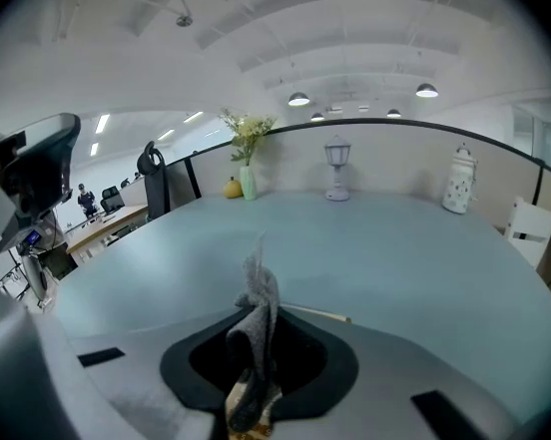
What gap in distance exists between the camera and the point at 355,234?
0.268m

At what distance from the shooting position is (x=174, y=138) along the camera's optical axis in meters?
4.845

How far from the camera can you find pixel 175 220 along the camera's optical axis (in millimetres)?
481

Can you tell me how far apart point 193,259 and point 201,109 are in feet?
11.916

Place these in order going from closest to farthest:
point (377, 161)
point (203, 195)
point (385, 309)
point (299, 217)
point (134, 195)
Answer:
point (385, 309)
point (299, 217)
point (377, 161)
point (203, 195)
point (134, 195)

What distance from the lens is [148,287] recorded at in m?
0.189

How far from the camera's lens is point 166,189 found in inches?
26.15

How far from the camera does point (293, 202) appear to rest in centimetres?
47.6

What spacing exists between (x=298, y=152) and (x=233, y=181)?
0.293m

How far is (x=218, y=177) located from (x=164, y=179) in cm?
28.1

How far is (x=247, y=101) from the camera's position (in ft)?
11.464

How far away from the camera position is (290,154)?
55.6 centimetres

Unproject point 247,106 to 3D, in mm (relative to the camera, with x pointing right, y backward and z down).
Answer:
(-722, -3567, -3103)

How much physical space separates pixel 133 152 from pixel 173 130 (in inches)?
64.87

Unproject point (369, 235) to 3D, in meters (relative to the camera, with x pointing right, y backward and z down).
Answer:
(0.176, -0.258, 0.028)

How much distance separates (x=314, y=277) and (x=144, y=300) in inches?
10.09

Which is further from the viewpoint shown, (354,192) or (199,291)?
(354,192)

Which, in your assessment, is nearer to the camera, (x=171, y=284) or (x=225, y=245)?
(x=171, y=284)

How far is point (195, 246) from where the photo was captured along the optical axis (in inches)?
11.64

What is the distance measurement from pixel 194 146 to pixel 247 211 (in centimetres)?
586.4

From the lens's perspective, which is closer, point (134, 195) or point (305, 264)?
point (305, 264)

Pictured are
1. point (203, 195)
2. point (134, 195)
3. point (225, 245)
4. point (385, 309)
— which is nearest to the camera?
point (385, 309)

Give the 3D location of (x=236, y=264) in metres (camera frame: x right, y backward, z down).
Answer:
(-0.063, -0.230, 0.072)
